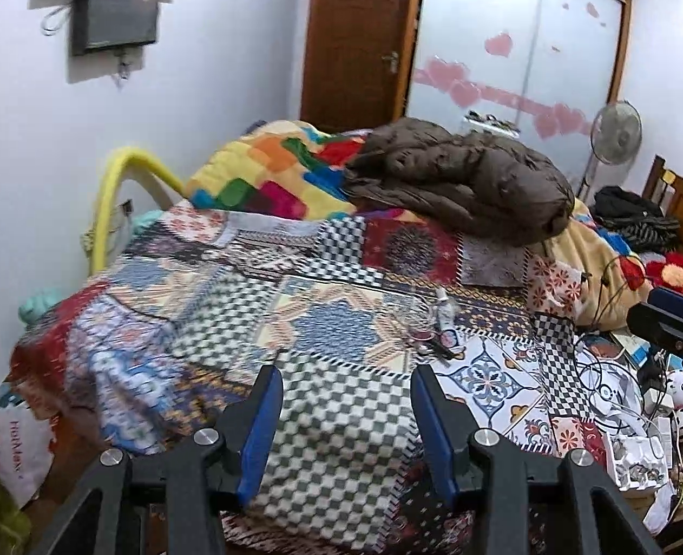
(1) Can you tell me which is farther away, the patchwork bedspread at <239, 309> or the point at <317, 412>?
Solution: Between the patchwork bedspread at <239, 309> and the point at <317, 412>, the object deeper in the scene is the patchwork bedspread at <239, 309>.
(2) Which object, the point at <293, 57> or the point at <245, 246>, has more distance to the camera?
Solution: Measured from the camera, the farther of the point at <293, 57> and the point at <245, 246> is the point at <293, 57>.
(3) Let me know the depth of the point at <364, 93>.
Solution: From the viewpoint of this photo, the point at <364, 93> is 2569 millimetres away.
